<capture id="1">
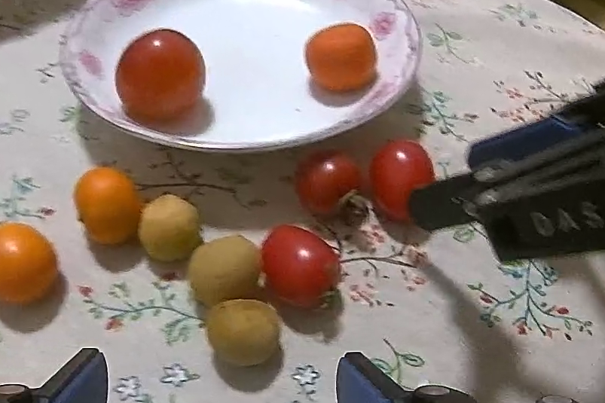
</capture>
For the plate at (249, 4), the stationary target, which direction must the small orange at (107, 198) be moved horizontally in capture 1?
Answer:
Right.
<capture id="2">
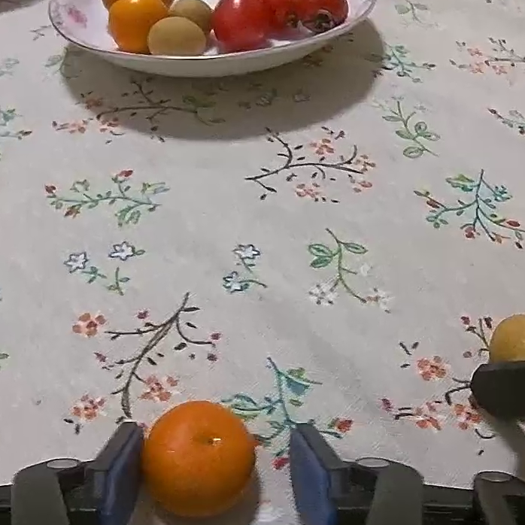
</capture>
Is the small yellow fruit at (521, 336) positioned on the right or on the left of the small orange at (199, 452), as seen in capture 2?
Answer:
Right.
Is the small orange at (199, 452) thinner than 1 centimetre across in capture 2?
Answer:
No.
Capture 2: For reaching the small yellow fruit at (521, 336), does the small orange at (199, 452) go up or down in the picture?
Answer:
Up.
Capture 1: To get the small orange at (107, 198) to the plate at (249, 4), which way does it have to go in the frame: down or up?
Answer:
Up.
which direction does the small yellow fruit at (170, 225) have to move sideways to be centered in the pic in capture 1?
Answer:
Right.
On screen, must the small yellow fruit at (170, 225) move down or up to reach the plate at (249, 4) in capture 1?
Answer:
Up.
